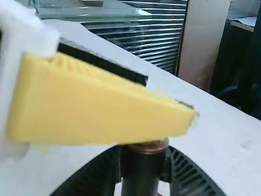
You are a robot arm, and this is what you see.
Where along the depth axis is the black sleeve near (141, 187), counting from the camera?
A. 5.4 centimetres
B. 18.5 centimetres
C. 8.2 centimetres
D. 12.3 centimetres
D
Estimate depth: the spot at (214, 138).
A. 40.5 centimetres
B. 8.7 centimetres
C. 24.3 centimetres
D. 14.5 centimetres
A
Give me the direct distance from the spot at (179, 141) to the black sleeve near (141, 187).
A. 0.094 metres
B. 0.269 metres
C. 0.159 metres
B
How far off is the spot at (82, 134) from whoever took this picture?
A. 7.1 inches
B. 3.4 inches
B
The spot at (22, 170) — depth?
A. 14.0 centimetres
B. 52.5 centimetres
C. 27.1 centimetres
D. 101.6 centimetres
C
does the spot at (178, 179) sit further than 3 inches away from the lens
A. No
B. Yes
B
